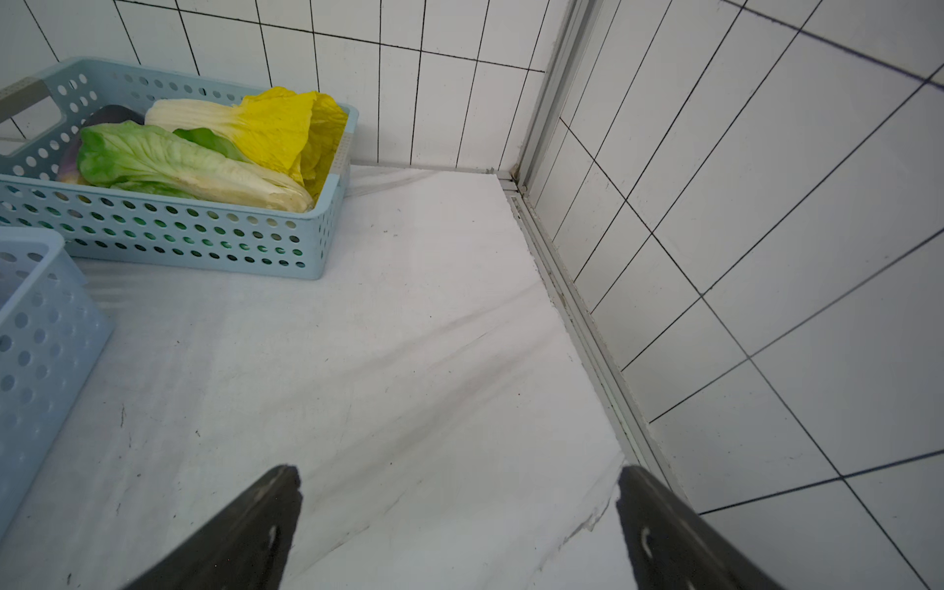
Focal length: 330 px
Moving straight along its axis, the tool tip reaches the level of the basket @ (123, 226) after 20.4 centimetres.
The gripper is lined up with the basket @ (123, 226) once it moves 28.1 centimetres left and 1.3 centimetres up.
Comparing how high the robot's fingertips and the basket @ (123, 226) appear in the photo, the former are lower.
